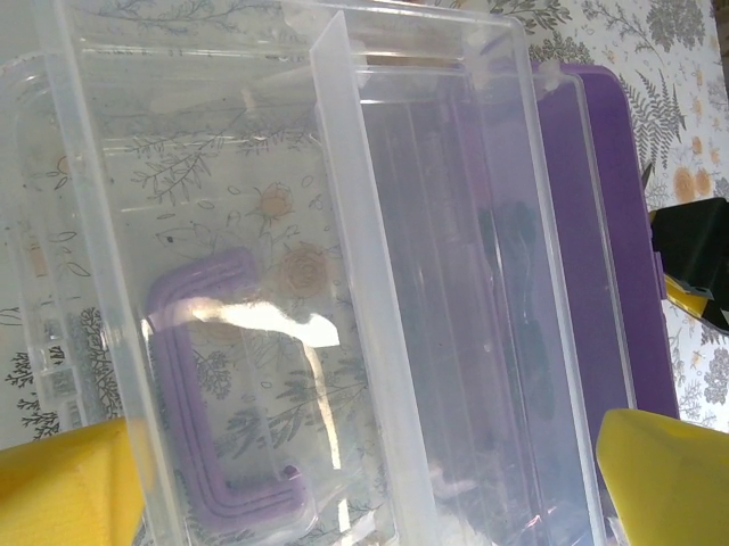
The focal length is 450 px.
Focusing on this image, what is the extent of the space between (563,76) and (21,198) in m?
0.286

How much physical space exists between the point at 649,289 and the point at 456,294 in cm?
12.4

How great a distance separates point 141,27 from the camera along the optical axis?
203mm

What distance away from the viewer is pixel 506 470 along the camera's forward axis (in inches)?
11.04

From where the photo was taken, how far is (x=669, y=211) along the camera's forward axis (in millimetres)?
295

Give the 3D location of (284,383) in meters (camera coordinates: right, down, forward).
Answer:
(-0.043, 0.057, 0.228)

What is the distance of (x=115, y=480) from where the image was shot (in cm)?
8.1

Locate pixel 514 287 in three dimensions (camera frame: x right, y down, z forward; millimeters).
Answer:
(95, 9, 289)

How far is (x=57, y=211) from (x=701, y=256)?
35.0 cm

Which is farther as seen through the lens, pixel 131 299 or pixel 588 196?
pixel 588 196

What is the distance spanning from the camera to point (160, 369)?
7.86 inches

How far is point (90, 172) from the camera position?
0.190m

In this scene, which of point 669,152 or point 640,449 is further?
point 669,152

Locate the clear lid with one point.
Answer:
(228, 228)

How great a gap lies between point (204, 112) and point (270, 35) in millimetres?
59

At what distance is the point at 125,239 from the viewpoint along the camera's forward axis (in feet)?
0.640

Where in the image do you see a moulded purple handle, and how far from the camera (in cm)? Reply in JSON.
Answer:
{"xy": [194, 375], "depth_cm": 20.7}

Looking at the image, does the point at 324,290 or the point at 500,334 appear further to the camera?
the point at 500,334

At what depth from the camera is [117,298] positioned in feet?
0.632
